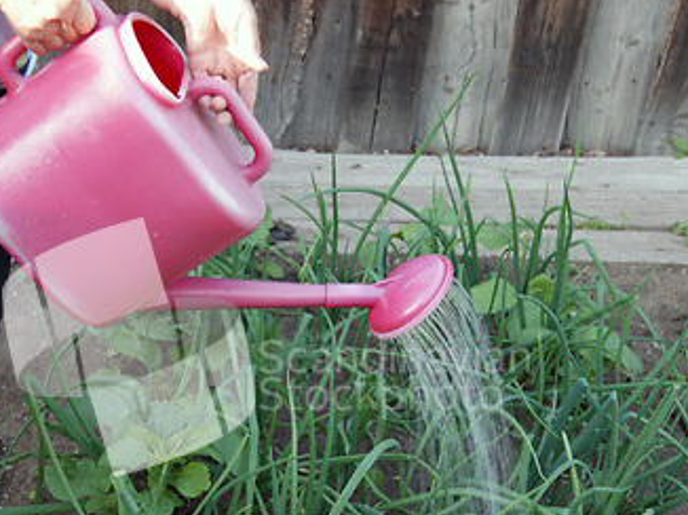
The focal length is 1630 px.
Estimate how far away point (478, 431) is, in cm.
236.7
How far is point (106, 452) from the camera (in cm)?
230.1
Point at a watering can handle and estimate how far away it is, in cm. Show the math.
Position in the image: (241, 123)
Edge pixels: (205, 77), (269, 169)
Size in the image = sqrt((269 - 205)**2 + (169 - 77)**2) = 112 px
Real size ~ 12.1 cm
Depth = focal length * real size / size in the image = 1630 * 12.1 / 112 = 176.1 cm
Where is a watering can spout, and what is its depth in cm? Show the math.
Position in the image: (378, 298)
Edge pixels: (146, 307), (446, 292)
Size in the image = sqrt((446 - 146)**2 + (307 - 292)**2) = 300 px
Real size ~ 34.7 cm
Depth = focal length * real size / size in the image = 1630 * 34.7 / 300 = 188.5 cm
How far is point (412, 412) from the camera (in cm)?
244.6
